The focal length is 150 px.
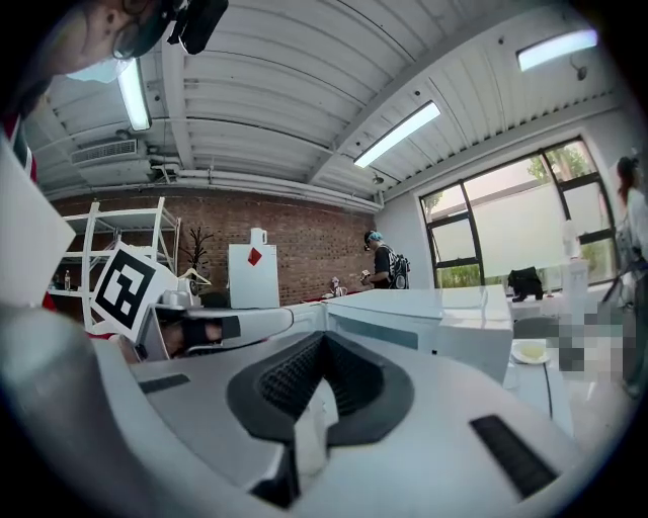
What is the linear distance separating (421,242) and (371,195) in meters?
1.61

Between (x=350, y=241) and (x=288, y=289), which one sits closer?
(x=288, y=289)

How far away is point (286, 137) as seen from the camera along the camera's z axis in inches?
59.41

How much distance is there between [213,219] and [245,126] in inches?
51.79

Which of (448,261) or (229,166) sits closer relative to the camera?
(229,166)

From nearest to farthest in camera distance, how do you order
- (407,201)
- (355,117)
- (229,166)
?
(355,117) < (229,166) < (407,201)

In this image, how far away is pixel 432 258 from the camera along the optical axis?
2.65 m

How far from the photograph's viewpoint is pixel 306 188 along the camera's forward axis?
2.30 m

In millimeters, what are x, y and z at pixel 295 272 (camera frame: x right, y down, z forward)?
(-461, 266, 2419)

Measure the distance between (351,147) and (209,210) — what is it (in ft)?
7.50

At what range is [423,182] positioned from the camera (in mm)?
2515

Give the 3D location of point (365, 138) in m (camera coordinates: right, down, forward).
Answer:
(0.571, -1.636, 1.755)

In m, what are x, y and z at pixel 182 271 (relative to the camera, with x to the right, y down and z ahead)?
(-1.855, 0.203, 1.576)

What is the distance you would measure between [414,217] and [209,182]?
363.6 cm

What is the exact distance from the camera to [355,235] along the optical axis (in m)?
3.24

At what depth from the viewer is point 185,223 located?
1678mm

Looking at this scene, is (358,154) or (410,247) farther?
(410,247)

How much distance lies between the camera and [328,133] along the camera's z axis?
164.9 cm

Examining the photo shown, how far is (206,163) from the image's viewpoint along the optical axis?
174.7 centimetres

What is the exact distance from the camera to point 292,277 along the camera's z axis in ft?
7.80

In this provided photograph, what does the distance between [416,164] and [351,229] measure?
1.80 metres

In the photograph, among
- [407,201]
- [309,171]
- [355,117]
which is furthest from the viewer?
[407,201]

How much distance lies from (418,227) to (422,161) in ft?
4.13
